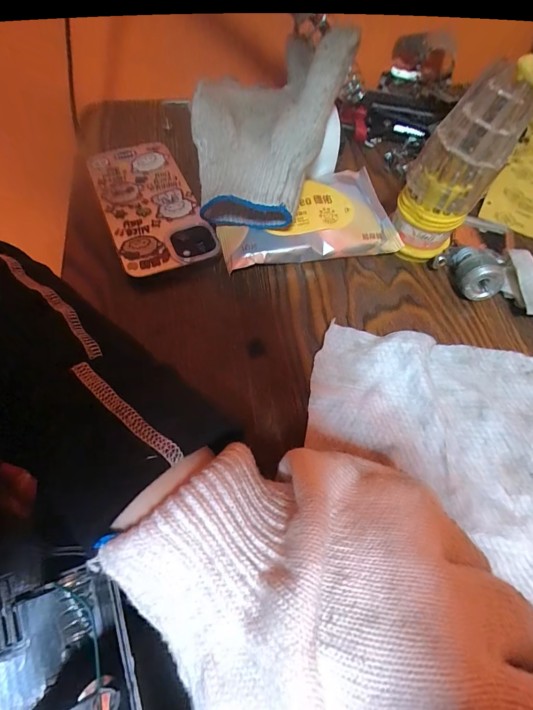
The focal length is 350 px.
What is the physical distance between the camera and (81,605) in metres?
0.152

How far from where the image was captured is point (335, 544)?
0.112m

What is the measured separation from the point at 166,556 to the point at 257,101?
0.930ft

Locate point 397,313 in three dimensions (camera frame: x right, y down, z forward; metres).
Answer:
(0.095, -0.030, 0.252)

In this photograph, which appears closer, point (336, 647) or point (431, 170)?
point (336, 647)

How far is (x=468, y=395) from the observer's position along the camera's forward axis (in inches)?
8.79

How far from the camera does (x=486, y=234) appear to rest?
11.69 inches

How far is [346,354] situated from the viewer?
234 millimetres

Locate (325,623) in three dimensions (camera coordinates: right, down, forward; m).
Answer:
(0.016, 0.074, 0.096)

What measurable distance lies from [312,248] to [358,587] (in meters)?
0.212

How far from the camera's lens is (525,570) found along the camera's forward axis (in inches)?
7.14

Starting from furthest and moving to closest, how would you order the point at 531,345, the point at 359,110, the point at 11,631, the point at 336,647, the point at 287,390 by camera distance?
1. the point at 359,110
2. the point at 531,345
3. the point at 287,390
4. the point at 11,631
5. the point at 336,647

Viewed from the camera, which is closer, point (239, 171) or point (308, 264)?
point (239, 171)

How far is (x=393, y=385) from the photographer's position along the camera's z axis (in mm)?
225

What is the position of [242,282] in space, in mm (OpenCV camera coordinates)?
(-18, -53, 254)

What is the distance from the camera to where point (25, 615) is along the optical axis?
0.485ft

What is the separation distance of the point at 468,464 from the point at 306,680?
0.528ft

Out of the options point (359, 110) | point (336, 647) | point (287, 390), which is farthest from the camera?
point (359, 110)

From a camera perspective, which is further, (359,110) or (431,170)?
(359,110)

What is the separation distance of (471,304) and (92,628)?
29.9 centimetres

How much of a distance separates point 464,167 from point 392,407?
15.3 cm

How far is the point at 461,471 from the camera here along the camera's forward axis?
202mm
